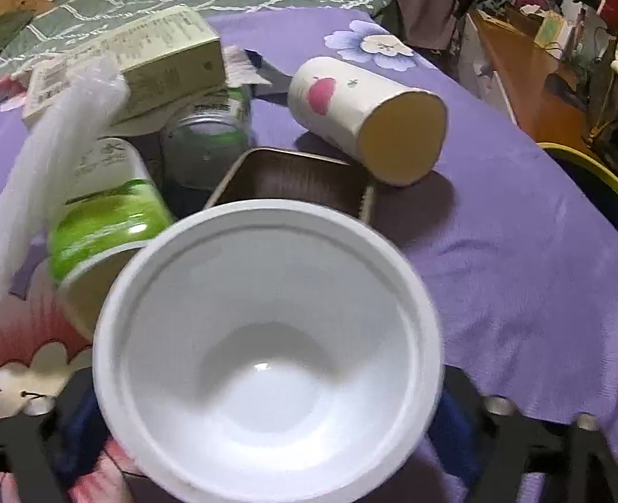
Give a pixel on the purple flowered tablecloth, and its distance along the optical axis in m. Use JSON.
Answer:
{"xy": [527, 265], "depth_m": 0.173}

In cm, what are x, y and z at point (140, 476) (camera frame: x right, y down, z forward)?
(-5.9, 8.4, 10.1)

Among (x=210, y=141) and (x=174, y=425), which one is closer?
(x=174, y=425)

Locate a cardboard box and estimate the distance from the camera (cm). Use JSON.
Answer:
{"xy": [163, 56], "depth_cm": 15.1}

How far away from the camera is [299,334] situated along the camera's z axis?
11.2cm

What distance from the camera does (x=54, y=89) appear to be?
14.0cm

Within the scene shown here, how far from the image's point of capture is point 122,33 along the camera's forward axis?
168 mm

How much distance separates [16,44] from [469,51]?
2.298m

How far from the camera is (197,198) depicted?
0.192 meters

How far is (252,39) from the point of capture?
36.2 cm

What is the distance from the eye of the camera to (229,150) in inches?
7.06

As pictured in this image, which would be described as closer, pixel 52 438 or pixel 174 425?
pixel 52 438

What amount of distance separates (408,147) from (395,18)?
1.942 metres

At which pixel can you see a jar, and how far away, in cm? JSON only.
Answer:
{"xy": [204, 143], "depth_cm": 17.4}

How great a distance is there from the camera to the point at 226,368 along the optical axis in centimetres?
10.3

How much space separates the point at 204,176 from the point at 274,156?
45 mm

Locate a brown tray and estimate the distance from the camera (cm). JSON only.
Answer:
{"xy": [296, 178], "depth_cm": 18.1}

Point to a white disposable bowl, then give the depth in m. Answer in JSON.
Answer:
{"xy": [267, 357], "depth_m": 0.108}

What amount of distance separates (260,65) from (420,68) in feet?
0.590

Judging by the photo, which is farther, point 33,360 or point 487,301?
point 487,301

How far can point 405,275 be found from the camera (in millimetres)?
96

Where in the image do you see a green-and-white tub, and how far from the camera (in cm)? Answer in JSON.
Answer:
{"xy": [105, 207], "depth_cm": 10.9}

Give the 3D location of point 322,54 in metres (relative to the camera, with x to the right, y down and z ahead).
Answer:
(0.020, -0.211, 0.343)
